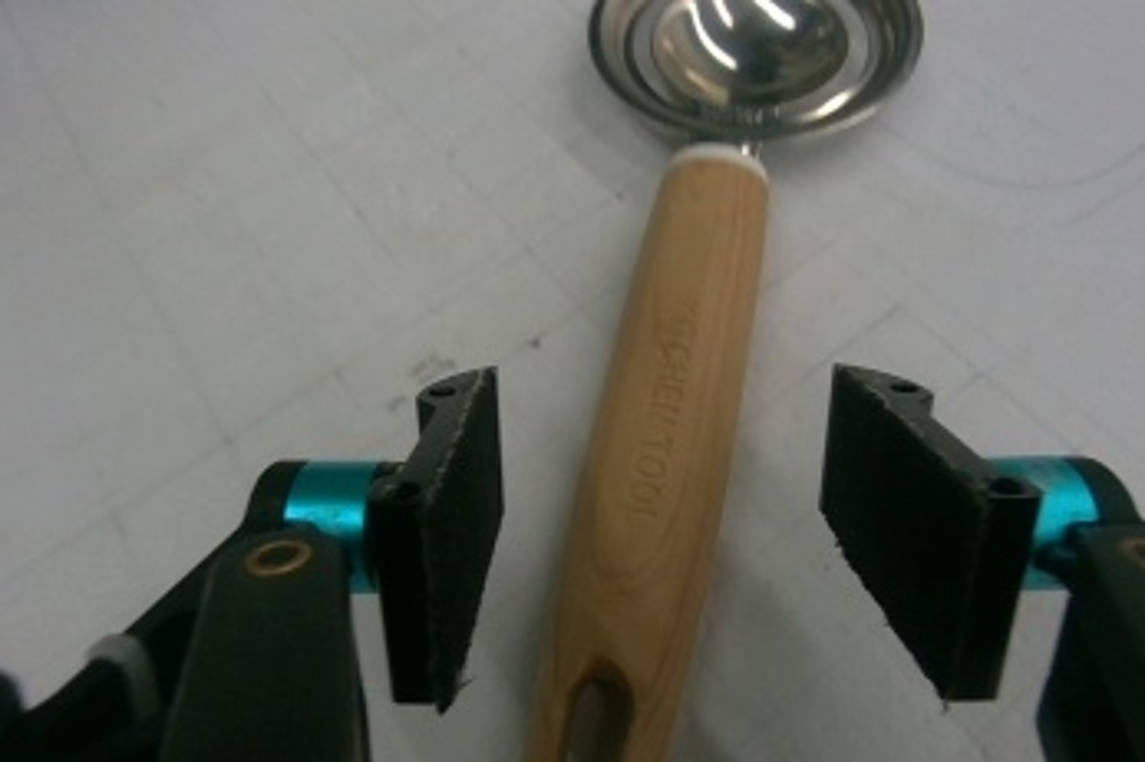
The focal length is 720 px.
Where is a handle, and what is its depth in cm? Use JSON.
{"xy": [651, 489], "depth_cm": 10.8}
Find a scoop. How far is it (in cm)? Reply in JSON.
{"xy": [744, 74], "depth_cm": 16.4}
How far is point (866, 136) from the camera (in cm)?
16.0
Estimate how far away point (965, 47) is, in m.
0.170
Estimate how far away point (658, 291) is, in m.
0.125
